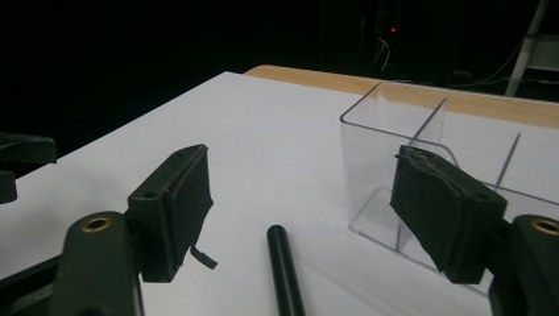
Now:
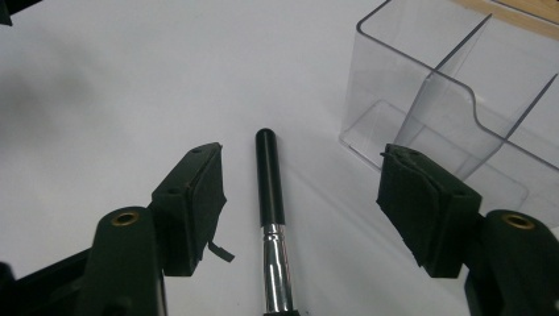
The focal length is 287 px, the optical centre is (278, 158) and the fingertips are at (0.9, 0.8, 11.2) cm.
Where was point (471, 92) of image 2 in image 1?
[448, 150]
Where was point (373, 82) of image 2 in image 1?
[369, 172]
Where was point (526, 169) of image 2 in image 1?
[527, 208]
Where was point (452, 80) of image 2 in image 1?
[431, 143]
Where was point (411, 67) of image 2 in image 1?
[394, 141]
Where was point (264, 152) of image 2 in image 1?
[276, 246]
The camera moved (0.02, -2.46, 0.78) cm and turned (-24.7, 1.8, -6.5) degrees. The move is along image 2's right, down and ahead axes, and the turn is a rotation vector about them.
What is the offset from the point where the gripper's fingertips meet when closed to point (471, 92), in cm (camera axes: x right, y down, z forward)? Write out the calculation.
Same point in image 1: (448, 150)
Lens distortion: small
Corrected for the turn = (448, 150) rotated by (24.7, -1.8, 6.5) degrees = (459, 40)
Parallax in y = 40 - 92 = -52 px
Pixels from centre = 40 - 158 = -118 px
Depth = (focal length · move down - pixels from centre · move ahead) / parallax = (287 · (-2.46) - (-118) · 0.78) / (-52) = (-706.02 - (-92.04)) / (-52) = -613.98 / (-52) = 11.8 cm
Right of the camera = (x - centre x) · depth / focal length = (471 - 278) · 11.8 / 287 = 7.9 cm
Down from the camera = (y - centre y) · depth / focal length = (92 - 158) · 11.8 / 287 = -2.7 cm
From the fingertips = (right, down, depth) - fingertips = (7.9, -2.7, 11.8) - (0.9, 0.8, 11.2) = (7.0, -3.5, 0.6) cm
Between the fingers? no
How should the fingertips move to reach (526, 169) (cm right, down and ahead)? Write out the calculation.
Same point in image 1: (527, 208)
Lens distortion: small
Corrected for the turn = (527, 208) rotated by (24.7, -1.8, 6.5) degrees = (511, 110)
Parallax in y = 110 - 169 = -59 px
Pixels from centre = 110 - 158 = -48 px
Depth = (focal length · move down - pixels from centre · move ahead) / parallax = (287 · (-2.46) - (-48) · 0.78) / (-59) = (-706.02 - (-37.44)) / (-59) = -668.58 / (-59) = 11.3 cm
Right of the camera = (x - centre x) · depth / focal length = (526 - 278) · 11.3 / 287 = 9.8 cm
Down from the camera = (y - centre y) · depth / focal length = (169 - 158) · 11.3 / 287 = 0.4 cm
From the fingertips = (right, down, depth) - fingertips = (9.8, 0.4, 11.3) - (0.9, 0.8, 11.2) = (8.9, -0.4, 0.1) cm
Between the fingers? no
